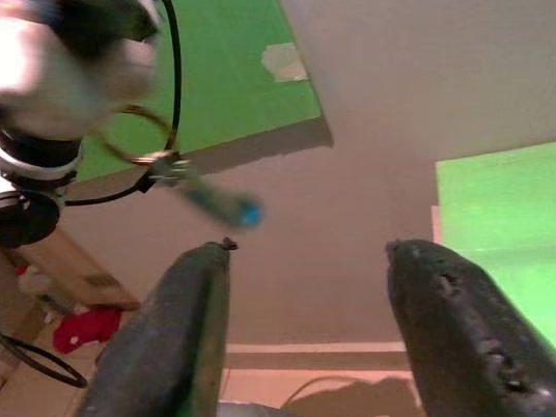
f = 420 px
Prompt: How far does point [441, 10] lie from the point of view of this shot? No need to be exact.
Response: 43 cm

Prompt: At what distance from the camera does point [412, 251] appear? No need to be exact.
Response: 9 cm

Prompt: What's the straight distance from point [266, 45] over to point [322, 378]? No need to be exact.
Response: 80 cm

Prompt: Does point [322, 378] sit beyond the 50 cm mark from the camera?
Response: yep

